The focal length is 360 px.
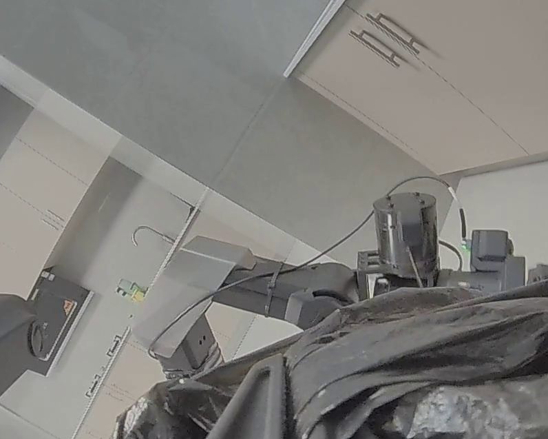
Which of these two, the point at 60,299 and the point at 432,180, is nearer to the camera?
the point at 432,180

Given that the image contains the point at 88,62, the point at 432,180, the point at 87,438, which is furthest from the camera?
the point at 87,438

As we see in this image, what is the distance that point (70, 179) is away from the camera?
7.968 feet

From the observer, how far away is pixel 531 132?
2.526ft

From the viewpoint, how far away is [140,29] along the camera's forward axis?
98.2 centimetres

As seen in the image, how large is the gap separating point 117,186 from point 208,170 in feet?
6.579

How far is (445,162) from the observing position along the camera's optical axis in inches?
44.87

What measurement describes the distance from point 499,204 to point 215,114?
0.951 metres

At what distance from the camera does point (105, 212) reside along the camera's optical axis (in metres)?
2.721

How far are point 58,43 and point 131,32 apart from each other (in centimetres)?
23.5

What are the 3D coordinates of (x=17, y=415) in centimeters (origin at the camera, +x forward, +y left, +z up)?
(249.8, 217.0, -171.5)

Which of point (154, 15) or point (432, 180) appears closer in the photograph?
point (154, 15)

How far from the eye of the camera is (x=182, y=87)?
40.21 inches

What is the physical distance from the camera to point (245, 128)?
3.521ft

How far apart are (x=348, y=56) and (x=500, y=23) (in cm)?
42.2

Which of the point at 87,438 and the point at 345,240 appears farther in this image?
the point at 87,438

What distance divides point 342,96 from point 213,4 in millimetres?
529

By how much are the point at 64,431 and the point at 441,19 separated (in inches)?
142.92

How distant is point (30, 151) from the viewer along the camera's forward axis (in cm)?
234.4

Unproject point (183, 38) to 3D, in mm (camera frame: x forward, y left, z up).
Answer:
(1019, 289, 561)

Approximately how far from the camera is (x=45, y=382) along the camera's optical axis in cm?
256.8

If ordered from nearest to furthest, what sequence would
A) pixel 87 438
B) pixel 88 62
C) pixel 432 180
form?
pixel 88 62, pixel 432 180, pixel 87 438

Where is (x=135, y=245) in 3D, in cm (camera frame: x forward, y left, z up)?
(277.0, 109.7, -22.3)
